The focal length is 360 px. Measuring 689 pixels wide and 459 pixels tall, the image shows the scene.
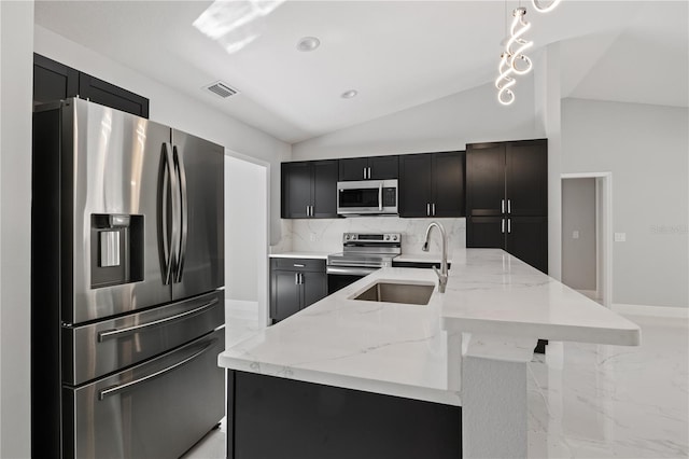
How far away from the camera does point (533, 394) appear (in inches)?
106

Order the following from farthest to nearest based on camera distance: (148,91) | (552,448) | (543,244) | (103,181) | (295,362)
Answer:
(543,244)
(148,91)
(552,448)
(103,181)
(295,362)

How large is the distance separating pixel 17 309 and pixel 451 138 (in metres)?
4.40

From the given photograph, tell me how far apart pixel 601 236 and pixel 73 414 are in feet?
22.9

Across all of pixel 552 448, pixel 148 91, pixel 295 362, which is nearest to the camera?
pixel 295 362

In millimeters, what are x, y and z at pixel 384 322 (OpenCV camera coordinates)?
(158, 364, 1404)

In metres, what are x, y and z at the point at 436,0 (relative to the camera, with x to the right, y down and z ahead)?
(0.66, -1.64, 2.58)

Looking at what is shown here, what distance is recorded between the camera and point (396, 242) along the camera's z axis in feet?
15.4

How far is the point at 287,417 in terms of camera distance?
1010mm

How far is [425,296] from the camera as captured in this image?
2.33 m

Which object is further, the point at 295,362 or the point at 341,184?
the point at 341,184

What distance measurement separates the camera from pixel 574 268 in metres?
6.31

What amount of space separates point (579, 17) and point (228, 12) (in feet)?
9.94

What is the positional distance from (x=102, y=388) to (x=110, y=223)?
0.73 meters

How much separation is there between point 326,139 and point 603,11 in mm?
3274

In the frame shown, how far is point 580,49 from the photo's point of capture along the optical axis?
12.6 feet

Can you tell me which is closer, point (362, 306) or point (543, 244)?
point (362, 306)

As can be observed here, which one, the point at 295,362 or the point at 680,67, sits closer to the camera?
the point at 295,362

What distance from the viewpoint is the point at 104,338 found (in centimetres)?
157

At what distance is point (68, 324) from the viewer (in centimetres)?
148

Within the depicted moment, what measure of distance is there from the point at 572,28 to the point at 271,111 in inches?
121

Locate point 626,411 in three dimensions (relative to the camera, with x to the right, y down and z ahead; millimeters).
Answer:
(1919, 1237, 2447)

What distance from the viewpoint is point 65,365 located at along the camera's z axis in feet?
4.86
